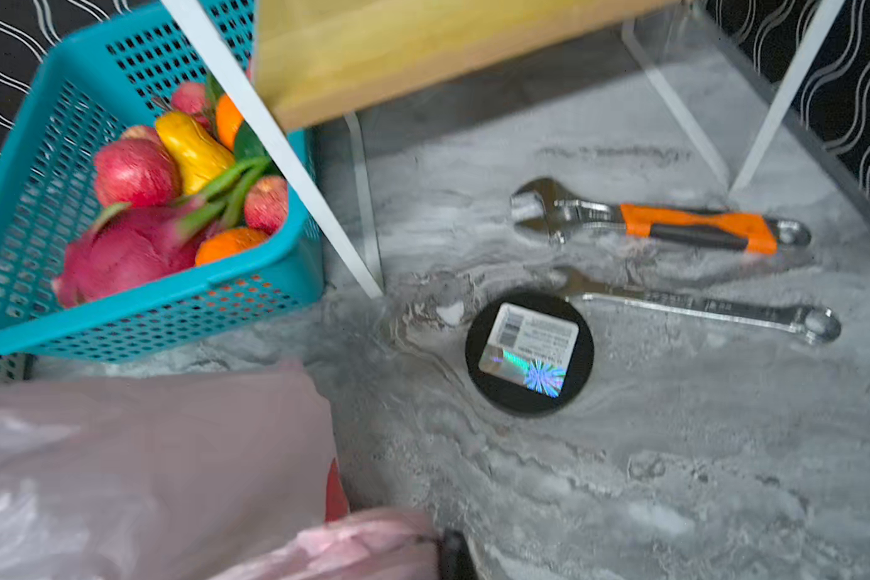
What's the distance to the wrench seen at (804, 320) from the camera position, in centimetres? 26.3 centimetres
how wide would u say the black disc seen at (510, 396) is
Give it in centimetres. 8.1 centimetres
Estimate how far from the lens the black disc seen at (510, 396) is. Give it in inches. 10.3 inches
